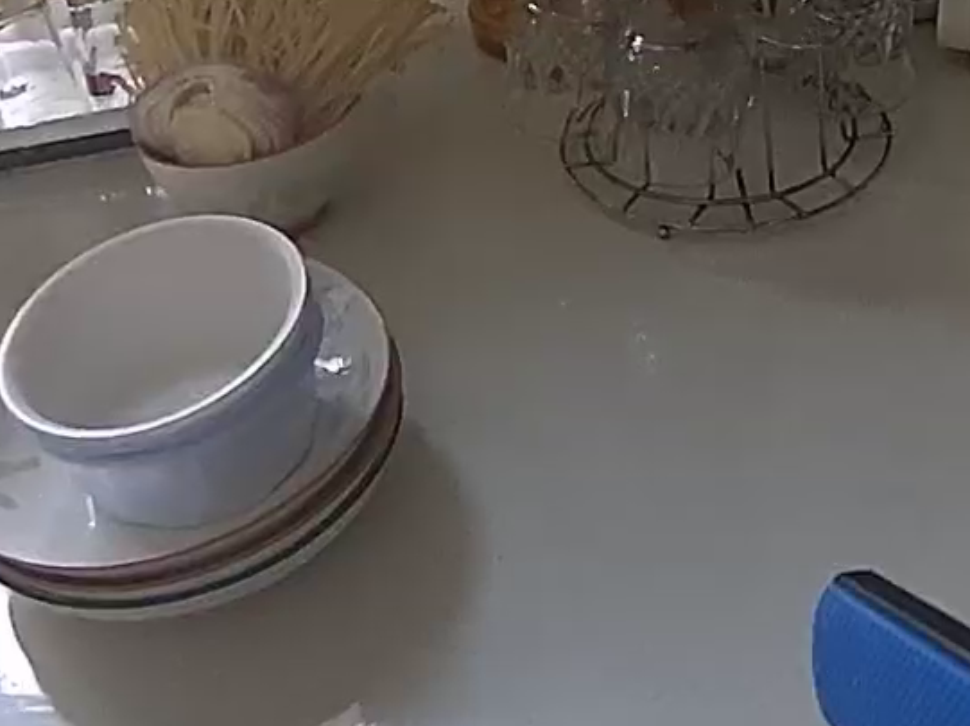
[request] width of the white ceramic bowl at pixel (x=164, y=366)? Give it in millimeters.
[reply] approx. 114 mm
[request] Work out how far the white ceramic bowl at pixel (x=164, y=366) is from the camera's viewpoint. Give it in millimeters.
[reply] approx. 521 mm
